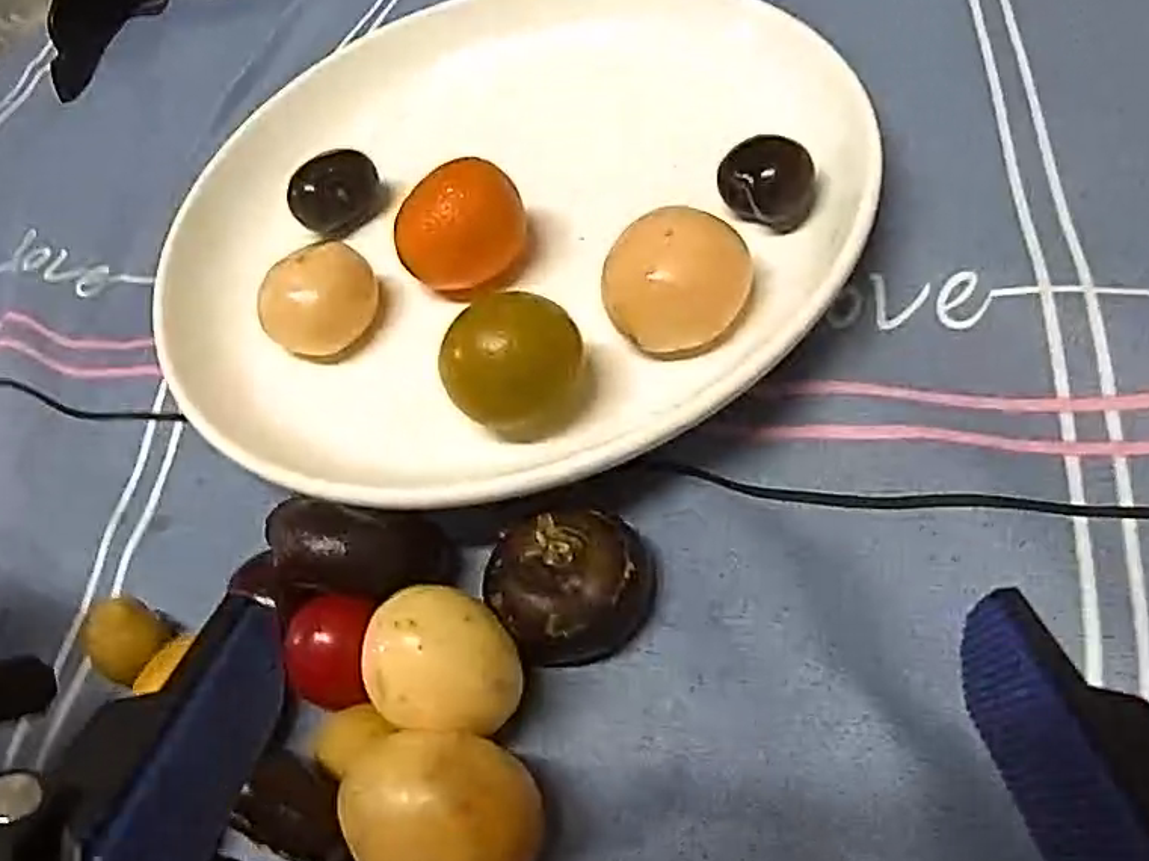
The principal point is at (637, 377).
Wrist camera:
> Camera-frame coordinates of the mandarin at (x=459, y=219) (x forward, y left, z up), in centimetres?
(28.9, 5.4, 4.1)
